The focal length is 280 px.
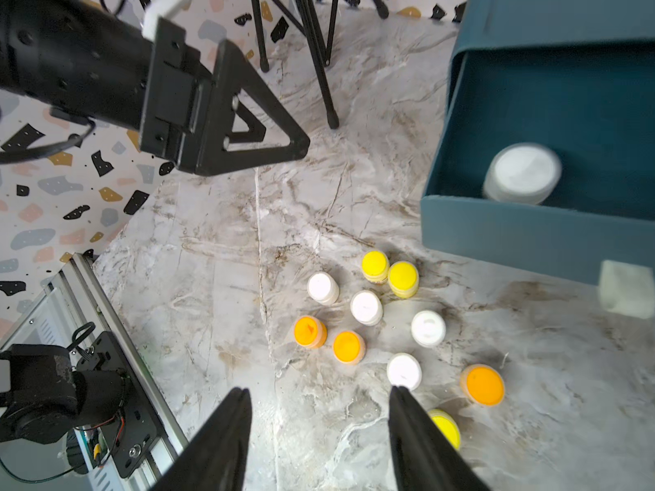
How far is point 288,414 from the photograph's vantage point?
12.83 inches

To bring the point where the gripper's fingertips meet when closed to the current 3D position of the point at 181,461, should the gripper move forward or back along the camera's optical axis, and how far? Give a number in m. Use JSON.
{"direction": "back", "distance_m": 0.033}

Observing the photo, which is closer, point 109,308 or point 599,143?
point 599,143

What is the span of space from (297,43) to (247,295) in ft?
1.66

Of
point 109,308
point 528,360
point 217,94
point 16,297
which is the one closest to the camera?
point 217,94

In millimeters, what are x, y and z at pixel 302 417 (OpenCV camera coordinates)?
(-30, 186, 321)

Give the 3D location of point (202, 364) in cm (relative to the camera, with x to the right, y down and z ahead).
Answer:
(-17.6, 15.5, 38.1)

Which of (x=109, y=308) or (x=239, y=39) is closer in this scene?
(x=109, y=308)

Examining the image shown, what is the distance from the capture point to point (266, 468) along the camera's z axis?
0.31m

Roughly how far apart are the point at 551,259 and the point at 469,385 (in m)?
0.16

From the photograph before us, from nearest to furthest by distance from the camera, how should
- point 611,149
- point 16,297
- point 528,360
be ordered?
point 611,149, point 528,360, point 16,297

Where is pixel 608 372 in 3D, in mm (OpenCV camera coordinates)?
(257, 109, 261)

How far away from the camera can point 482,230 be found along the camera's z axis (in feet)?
0.48

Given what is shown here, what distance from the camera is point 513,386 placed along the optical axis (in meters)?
0.28

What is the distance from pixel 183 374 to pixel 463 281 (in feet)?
1.27

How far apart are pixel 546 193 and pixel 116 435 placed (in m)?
0.53

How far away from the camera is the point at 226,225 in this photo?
45.9cm

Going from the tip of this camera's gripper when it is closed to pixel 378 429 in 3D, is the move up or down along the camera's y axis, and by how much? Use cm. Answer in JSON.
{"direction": "down", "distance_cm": 13.2}

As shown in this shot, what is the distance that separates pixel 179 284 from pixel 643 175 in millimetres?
520

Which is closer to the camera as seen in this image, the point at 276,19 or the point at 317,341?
the point at 317,341

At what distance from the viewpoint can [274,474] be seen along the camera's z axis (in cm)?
30.8

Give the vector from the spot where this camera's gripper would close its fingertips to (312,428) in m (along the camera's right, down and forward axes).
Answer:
(-0.015, 0.143, 0.218)

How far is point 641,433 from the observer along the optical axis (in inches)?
9.49

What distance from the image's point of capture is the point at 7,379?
27.0 centimetres

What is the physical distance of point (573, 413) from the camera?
0.845ft

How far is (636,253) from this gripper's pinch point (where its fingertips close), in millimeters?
145
